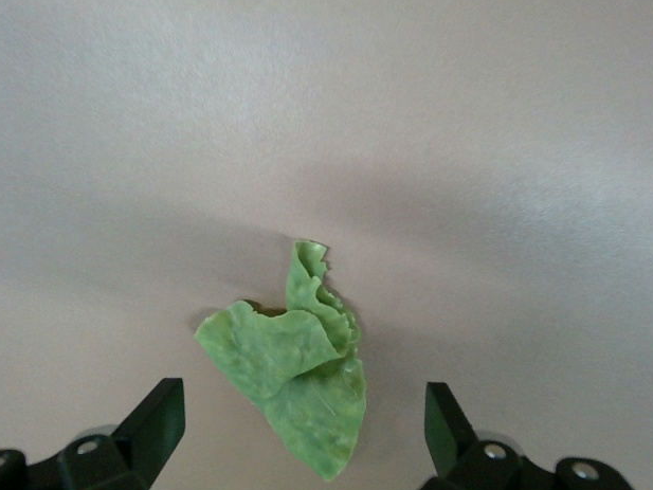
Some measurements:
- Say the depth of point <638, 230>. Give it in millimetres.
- 217 mm
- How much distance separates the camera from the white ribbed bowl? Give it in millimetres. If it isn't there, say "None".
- None
